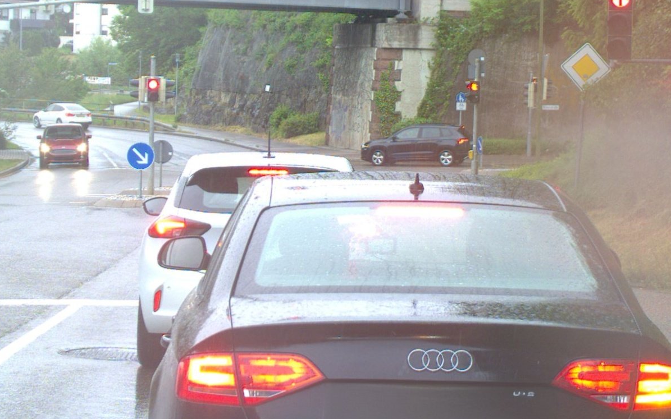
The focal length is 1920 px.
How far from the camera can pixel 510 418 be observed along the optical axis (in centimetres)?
555

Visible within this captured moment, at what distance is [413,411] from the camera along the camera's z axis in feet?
18.2

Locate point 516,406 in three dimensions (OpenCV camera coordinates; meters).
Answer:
(0.52, 0.56, 5.53)

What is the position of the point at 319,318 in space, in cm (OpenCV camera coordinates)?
(-5, 32, 561)

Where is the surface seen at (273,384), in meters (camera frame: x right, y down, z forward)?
(-0.18, 0.51, 5.59)

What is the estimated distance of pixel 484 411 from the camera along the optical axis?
5.55m

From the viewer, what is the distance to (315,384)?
558 centimetres

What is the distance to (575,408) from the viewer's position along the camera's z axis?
5.57 metres

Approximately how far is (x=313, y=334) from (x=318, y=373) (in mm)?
120

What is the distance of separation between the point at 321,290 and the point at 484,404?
0.58m

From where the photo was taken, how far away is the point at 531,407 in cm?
555

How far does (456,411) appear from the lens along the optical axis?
18.2 feet

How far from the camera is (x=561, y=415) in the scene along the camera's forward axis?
219 inches

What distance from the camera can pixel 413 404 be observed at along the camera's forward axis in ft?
18.3
